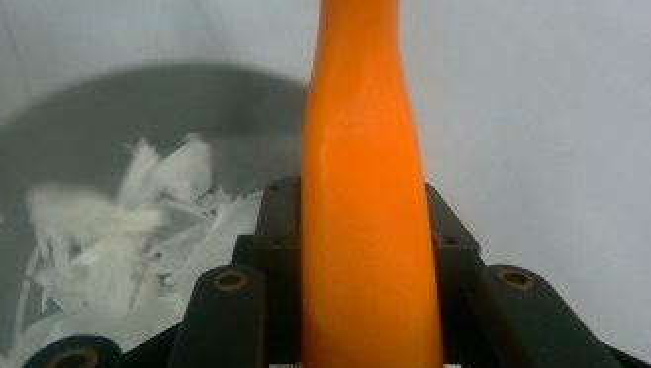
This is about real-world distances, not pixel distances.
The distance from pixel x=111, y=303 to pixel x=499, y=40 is 8.0 inches.
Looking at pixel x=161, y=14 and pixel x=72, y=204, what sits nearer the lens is pixel x=72, y=204.
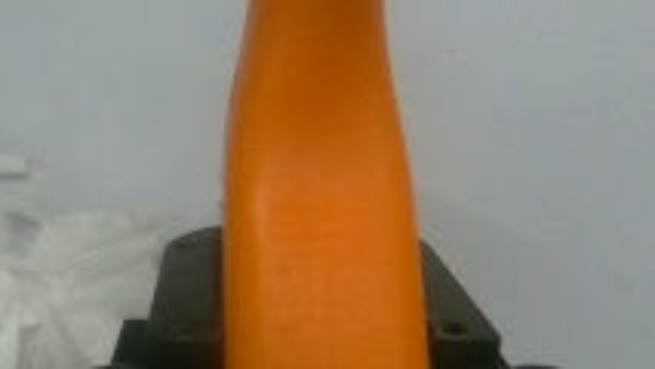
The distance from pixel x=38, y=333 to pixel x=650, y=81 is 7.4 inches.
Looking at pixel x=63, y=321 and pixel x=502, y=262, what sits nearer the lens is pixel x=63, y=321.
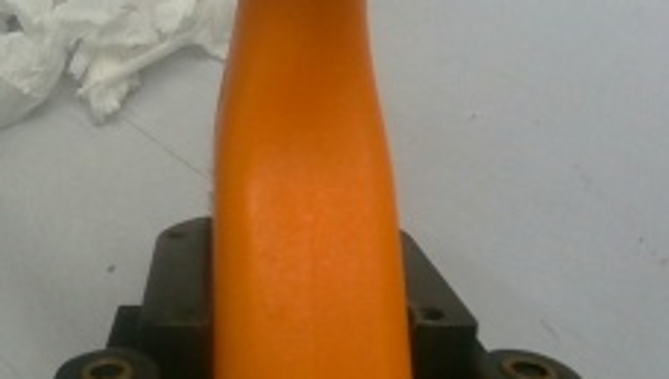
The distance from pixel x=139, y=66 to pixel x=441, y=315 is 7.5 inches.
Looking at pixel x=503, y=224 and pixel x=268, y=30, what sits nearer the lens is pixel x=268, y=30.
